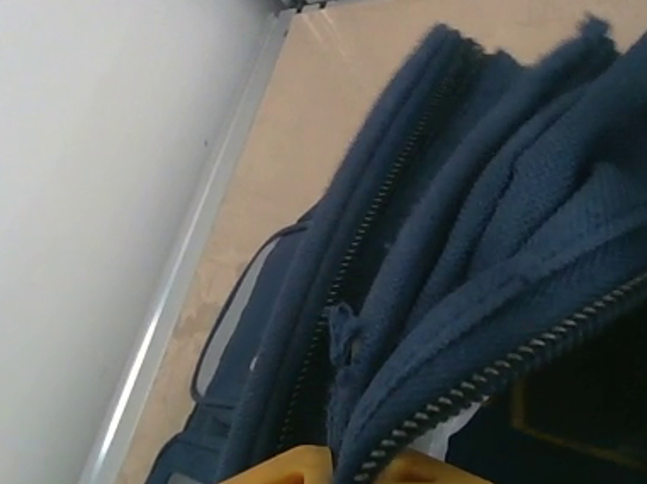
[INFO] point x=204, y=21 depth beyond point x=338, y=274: 0.575m
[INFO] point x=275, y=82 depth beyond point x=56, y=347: 0.090m
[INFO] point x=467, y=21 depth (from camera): 0.542m
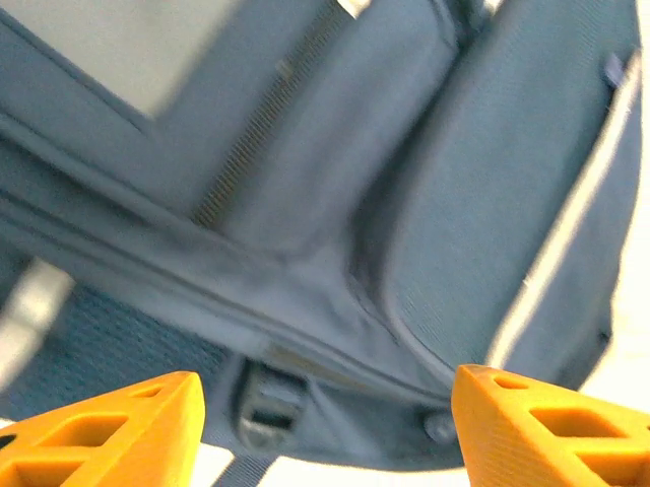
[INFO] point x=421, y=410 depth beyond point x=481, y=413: 0.149m
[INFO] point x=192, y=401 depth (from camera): 0.088m
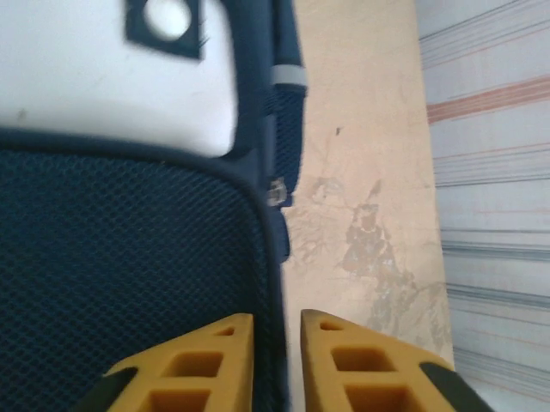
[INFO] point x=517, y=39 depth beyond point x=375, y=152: 0.063m
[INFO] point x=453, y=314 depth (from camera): 0.571m
